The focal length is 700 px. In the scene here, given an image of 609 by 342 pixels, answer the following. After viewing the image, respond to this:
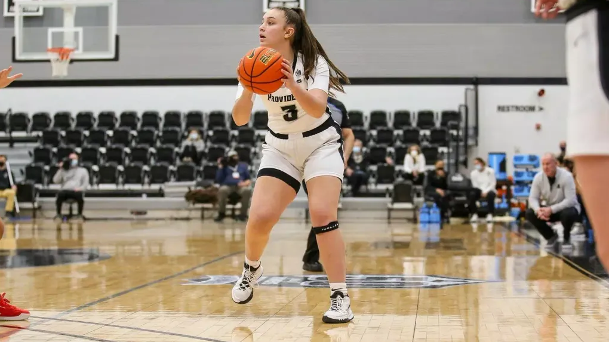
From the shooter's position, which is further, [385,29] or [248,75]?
[385,29]

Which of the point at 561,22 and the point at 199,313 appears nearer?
the point at 199,313

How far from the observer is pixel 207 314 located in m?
4.06

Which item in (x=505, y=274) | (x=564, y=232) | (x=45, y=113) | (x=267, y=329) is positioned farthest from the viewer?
(x=45, y=113)

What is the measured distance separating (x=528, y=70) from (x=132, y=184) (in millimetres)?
11033

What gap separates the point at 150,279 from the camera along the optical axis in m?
5.78

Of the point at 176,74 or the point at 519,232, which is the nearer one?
the point at 519,232

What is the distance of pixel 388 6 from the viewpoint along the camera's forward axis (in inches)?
767

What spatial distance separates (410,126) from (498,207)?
10.8ft

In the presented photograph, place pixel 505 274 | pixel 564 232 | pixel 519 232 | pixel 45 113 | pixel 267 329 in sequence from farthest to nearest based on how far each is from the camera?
pixel 45 113, pixel 519 232, pixel 564 232, pixel 505 274, pixel 267 329

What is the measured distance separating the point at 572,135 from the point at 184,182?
15.1 metres

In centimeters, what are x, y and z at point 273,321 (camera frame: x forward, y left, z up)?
(386, 17, -84)

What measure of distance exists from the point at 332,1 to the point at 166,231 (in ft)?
32.9

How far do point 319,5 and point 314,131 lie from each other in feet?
52.4

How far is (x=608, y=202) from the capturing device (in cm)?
170

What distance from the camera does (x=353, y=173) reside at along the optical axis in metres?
16.0

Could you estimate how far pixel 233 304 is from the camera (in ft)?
14.6

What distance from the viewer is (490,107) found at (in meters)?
19.2

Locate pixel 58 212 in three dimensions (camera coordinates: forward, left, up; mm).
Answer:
(15231, 5437, -910)

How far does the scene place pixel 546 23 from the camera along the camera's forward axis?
19.3 metres

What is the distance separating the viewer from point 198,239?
10297 millimetres

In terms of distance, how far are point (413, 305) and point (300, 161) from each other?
122 cm

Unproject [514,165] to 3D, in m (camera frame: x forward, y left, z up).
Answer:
(18.46, -5.54, 0.16)
